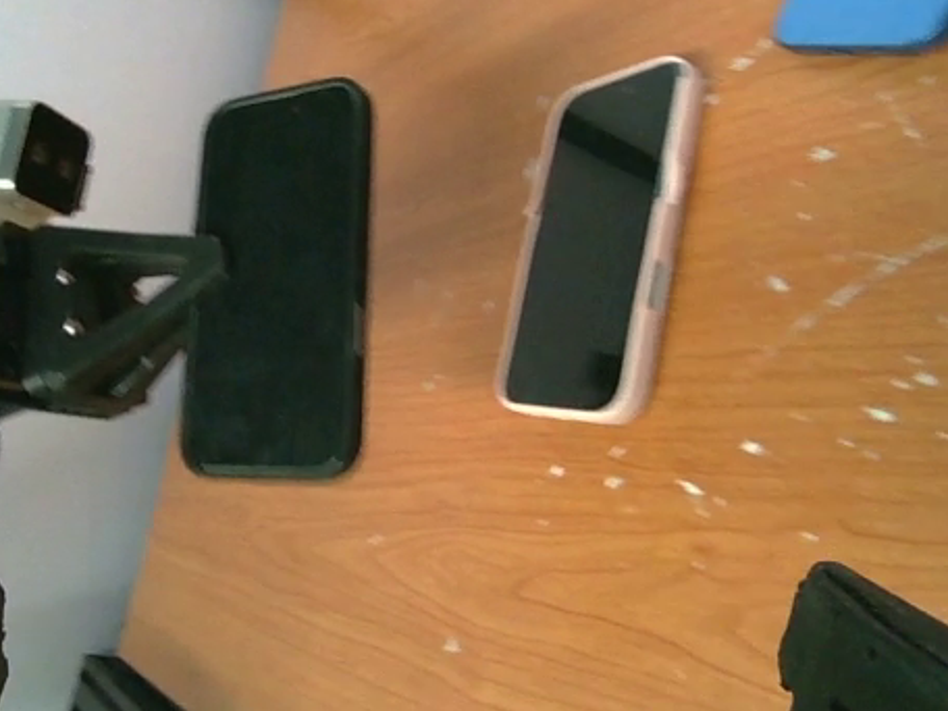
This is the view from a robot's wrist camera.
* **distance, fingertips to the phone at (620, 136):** 28.2 centimeters
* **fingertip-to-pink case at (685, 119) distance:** 26.8 centimeters
